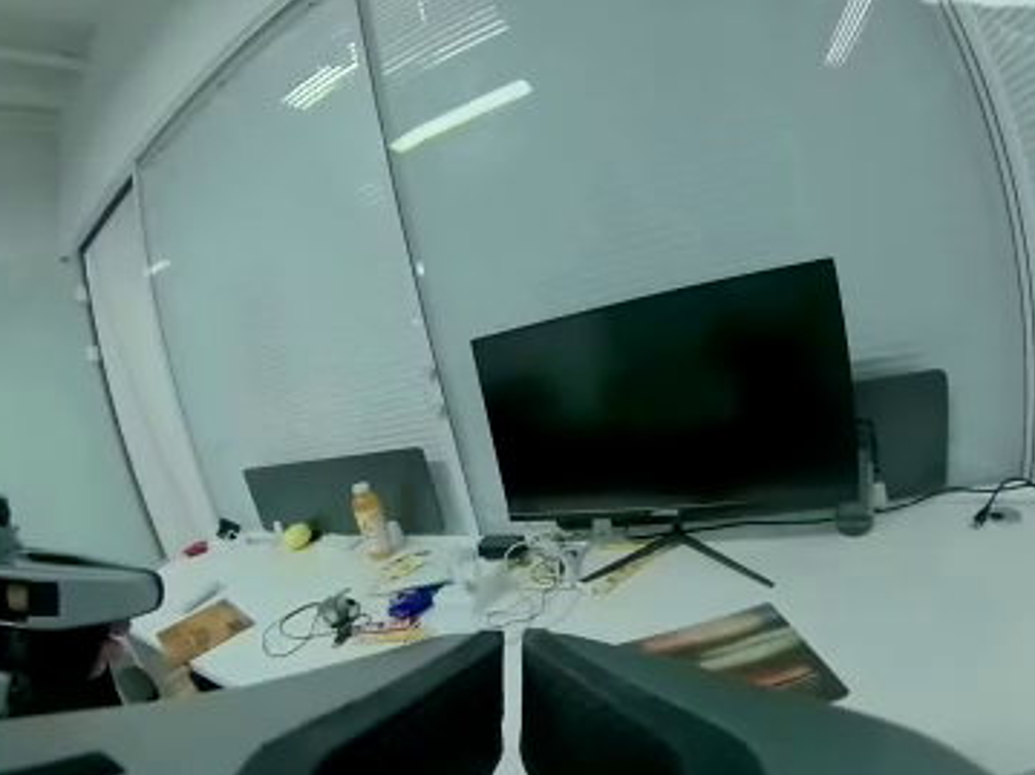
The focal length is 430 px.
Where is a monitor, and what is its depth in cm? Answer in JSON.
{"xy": [704, 399], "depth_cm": 63.7}
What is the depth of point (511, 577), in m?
0.825
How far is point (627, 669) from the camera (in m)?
0.088
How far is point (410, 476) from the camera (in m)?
1.074
